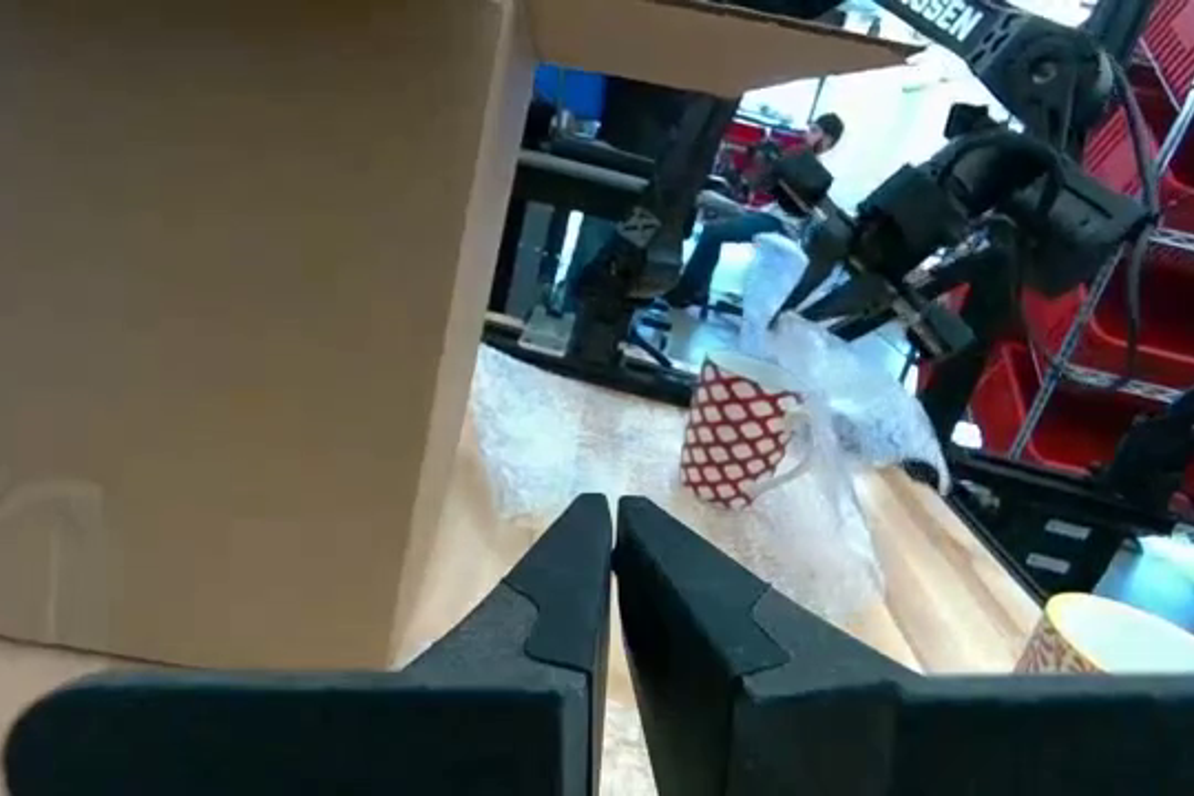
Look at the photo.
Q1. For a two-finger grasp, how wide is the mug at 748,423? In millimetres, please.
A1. It measures about 86 mm.

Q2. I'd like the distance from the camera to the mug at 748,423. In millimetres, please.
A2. Roughly 495 mm from the viewpoint.

